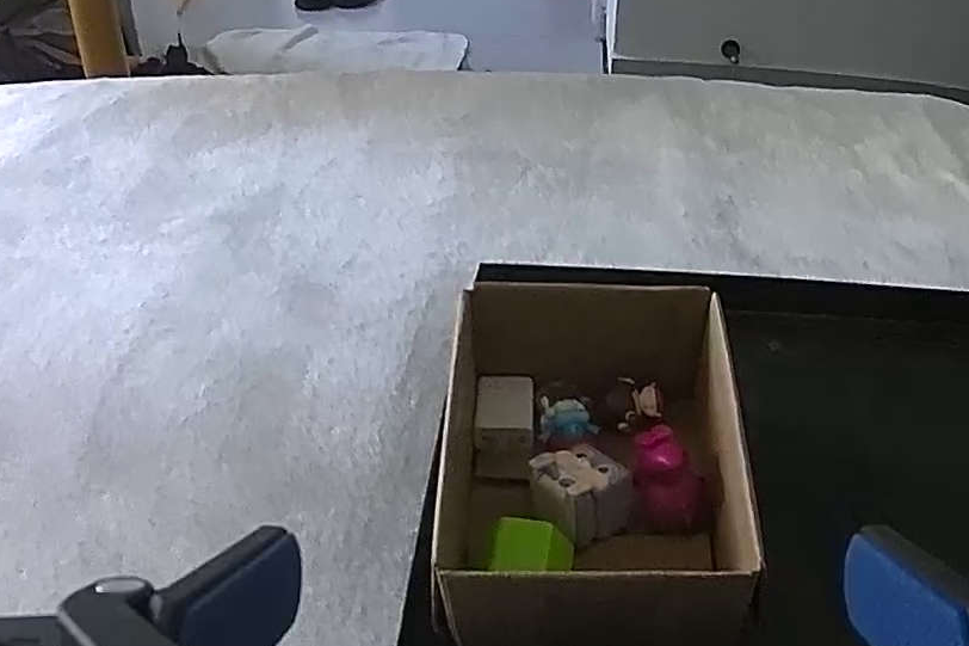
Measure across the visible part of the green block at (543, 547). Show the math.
Real span ≈ 4.0 cm
Edges: (491, 543), (573, 550)
Span in pixels = √((573 − 491)² + (550 − 543)²) = 82 px
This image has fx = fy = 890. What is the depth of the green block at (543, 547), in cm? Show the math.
Depth = focal length × real span / span in pixels = 890 × 4.0 / 82 = 43.4 cm
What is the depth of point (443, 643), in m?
0.405
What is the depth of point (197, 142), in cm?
78.9
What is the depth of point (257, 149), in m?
0.780
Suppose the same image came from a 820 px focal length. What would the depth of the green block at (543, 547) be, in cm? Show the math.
Depth = focal length × real span / span in pixels = 820 × 4.0 / 82 = 40.0 cm
